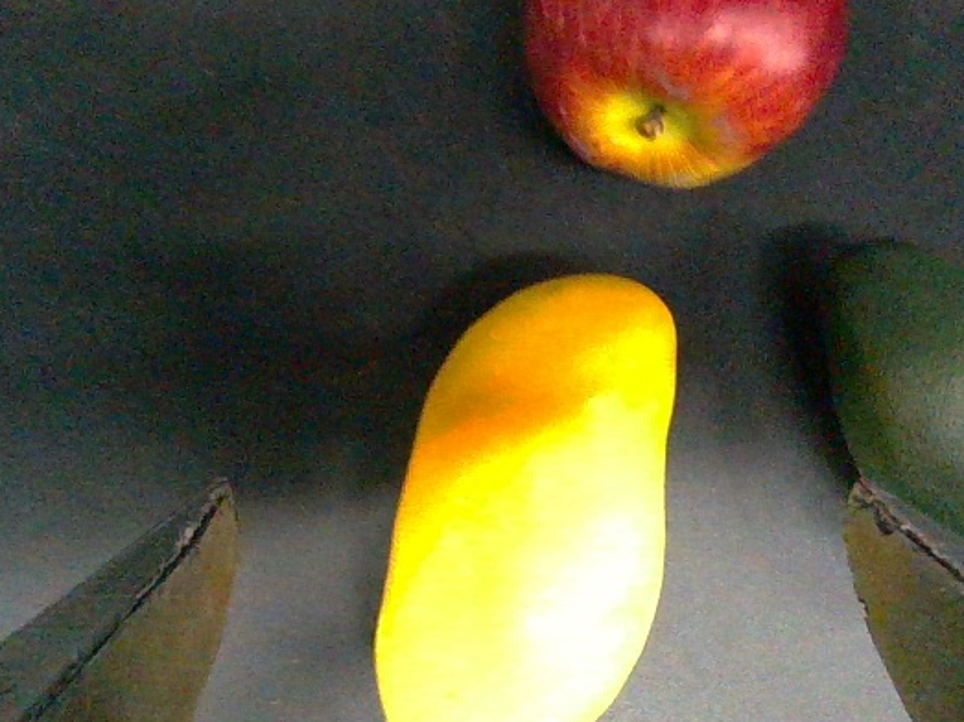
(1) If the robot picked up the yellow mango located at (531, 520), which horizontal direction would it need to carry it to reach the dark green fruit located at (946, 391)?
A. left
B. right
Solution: B
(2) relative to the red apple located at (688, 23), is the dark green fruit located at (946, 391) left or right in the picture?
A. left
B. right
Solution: B
